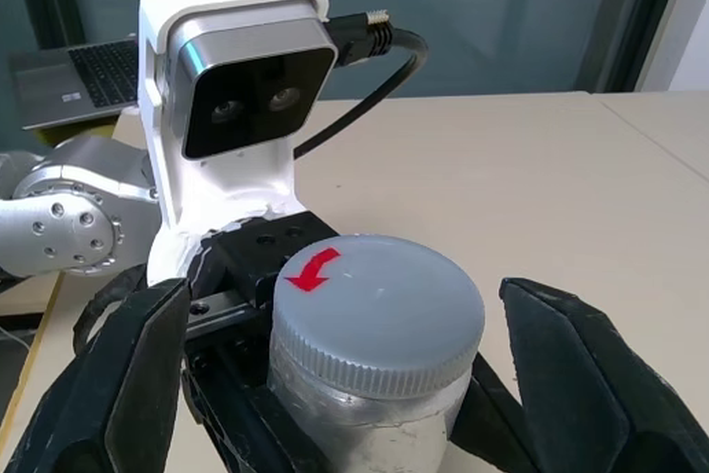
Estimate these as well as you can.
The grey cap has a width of 48 mm.
